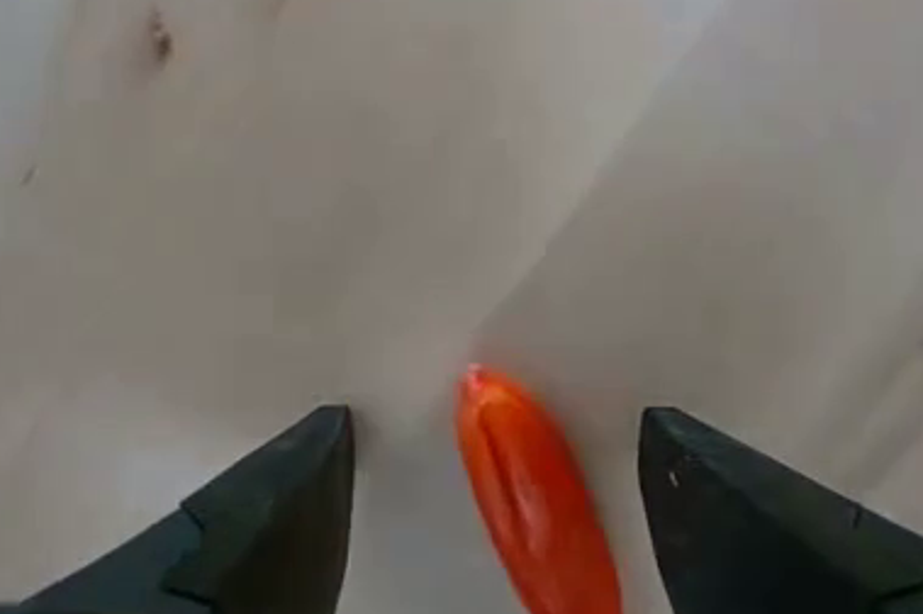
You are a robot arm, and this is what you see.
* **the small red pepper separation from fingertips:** 0.4 inches
